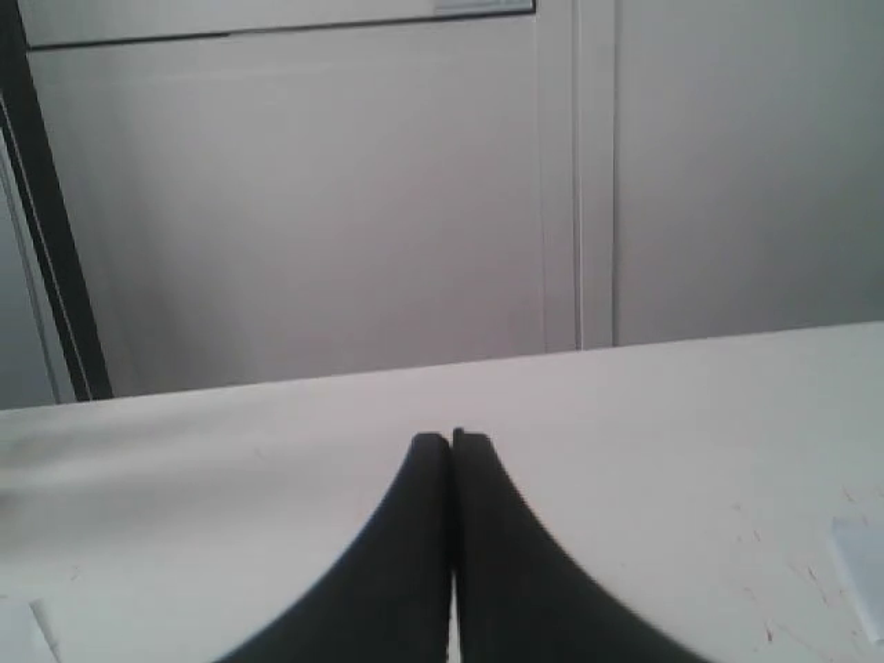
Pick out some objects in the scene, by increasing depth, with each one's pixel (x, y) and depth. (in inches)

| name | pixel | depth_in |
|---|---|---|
| light gray flat object | [858, 547] | 16.9 |
| gray metal cabinet | [294, 203] | 36.4 |

